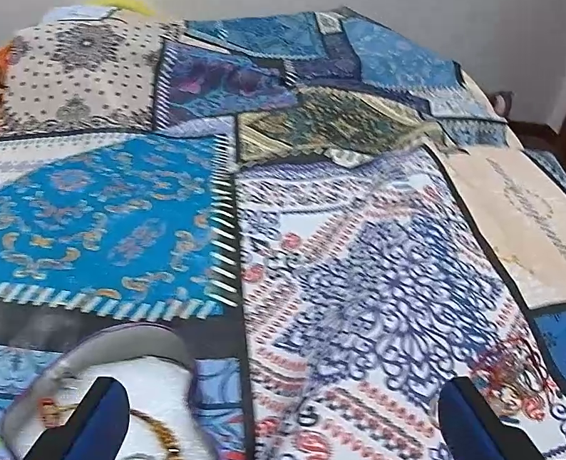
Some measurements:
<question>need distance the surface at (322, 453) to the surface at (484, 355)
Use m. Just the number.</question>
<answer>0.098</answer>
<question>Am I right that the surface at (322, 453) is closer to the camera than the surface at (217, 412), or not? Write 1 for yes and 0 for no.</question>
<answer>1</answer>
<question>How far from the camera would you say the surface at (472, 125) is, in m? Just the number.</question>
<answer>0.606</answer>
<question>Where along the depth axis is the surface at (78, 424), counting from the camera, in m? Just the number.</question>
<answer>0.080</answer>
<question>Tell me by how much the surface at (90, 28) is farther from the camera than the surface at (446, 369). Use m. Just the number.</question>
<answer>0.355</answer>
